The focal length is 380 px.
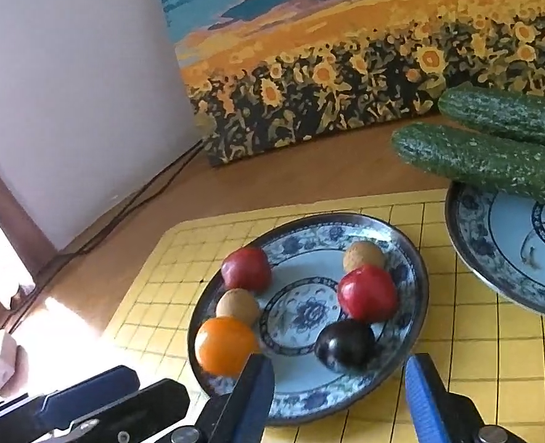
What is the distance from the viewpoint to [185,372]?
0.749 feet

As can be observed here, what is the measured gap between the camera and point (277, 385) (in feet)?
0.61

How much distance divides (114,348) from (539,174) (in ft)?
1.06

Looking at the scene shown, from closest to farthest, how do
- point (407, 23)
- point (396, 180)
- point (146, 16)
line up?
point (396, 180) → point (407, 23) → point (146, 16)

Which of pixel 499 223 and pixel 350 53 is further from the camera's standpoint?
pixel 350 53

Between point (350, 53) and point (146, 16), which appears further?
point (146, 16)

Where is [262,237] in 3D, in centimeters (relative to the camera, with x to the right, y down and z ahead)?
(-0.7, 1.2, 27.3)

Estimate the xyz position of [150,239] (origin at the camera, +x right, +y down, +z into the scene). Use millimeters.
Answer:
(-135, 17, 404)

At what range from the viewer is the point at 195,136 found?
53.7cm

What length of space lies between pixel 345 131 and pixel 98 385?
1.104 feet

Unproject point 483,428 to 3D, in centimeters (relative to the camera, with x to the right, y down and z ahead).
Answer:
(4.5, 4.6, 6.5)

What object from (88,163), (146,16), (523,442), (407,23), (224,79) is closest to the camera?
(523,442)

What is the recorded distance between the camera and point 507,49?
296 millimetres

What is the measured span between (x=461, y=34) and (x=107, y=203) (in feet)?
1.69

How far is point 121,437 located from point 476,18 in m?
0.42

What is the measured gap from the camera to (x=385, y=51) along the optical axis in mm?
345

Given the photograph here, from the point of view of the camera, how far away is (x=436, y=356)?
163mm

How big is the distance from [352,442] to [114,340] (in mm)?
221

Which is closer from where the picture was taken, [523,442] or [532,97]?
[523,442]

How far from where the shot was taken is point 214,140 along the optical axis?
45.1 cm

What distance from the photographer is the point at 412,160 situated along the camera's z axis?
22.8 centimetres

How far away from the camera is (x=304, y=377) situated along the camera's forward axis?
7.24 inches

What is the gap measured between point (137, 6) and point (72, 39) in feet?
0.32
